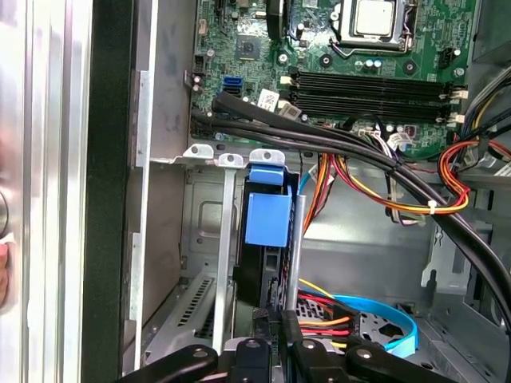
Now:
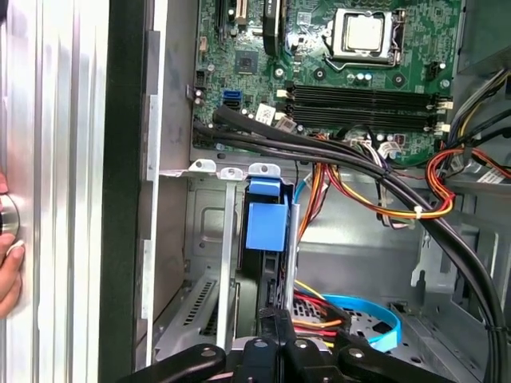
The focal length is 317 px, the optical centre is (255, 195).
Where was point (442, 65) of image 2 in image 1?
[457, 52]
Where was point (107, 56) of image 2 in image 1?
[92, 25]
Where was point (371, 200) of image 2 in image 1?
[380, 194]
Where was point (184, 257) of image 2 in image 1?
[180, 253]
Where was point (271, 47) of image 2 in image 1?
[275, 31]
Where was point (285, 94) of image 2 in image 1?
[289, 81]
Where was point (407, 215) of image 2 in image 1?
[420, 210]
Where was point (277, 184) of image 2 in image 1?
[280, 173]
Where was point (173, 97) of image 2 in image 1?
[169, 83]
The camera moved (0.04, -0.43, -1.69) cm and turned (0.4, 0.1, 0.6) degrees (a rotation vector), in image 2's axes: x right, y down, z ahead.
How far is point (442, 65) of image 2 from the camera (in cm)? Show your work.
Same point in image 1: (457, 52)
Lens distortion: small
With the camera's turn undone = (457, 52) rotated by (-0.4, -0.1, -0.6) degrees = (454, 53)
Disparity in x = 454 − 442 = 12 px
Pixels from centre = 454 − 255 = 199 px
Depth = (focal length × move right − pixels from centre × move ahead) ÷ disparity = (317 × 0.04 − 199 × (-1.69)) ÷ 12 = (12.68 − (-336.31)) ÷ 12 = 348.99 ÷ 12 = 29.1 cm
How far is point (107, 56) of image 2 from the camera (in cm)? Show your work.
Same point in image 1: (92, 25)
Lens distortion: small
With the camera's turn undone = (92, 25) rotated by (-0.4, -0.1, -0.6) degrees = (90, 29)
Disparity in y = 29 − 56 = -27 px
Pixels from centre = 29 − 195 = -166 px
Depth = (focal length × move down − pixels from centre × move ahead) ÷ disparity = (317 × (-0.43) − (-166) × (-1.69)) ÷ (-27) = (-136.31 − 280.54) ÷ (-27) = -416.85 ÷ (-27) = 15.4 cm
